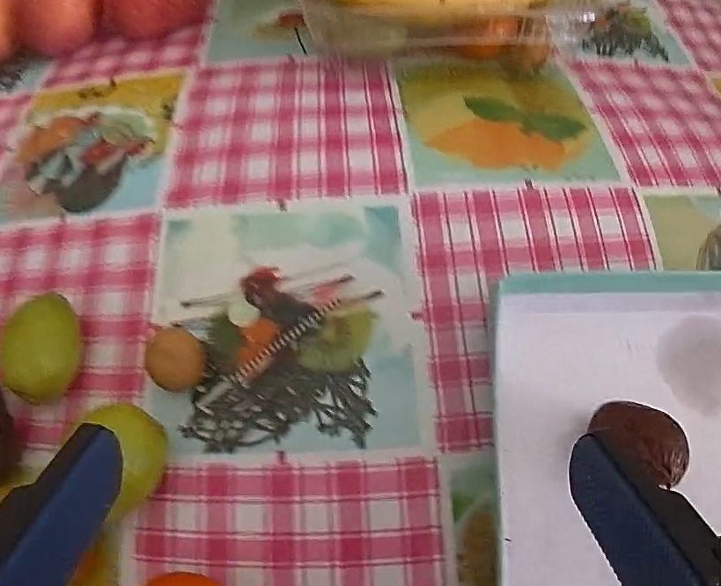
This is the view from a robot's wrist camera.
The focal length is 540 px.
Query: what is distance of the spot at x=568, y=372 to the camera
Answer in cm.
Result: around 21.9 cm
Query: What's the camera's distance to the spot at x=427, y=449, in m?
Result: around 0.208 m
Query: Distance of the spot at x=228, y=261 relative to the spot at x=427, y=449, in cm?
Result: around 12.4 cm
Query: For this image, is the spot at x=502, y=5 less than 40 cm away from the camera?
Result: yep
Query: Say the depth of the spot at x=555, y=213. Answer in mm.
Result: around 254 mm
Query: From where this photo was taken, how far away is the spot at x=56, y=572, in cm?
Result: around 7.4 cm
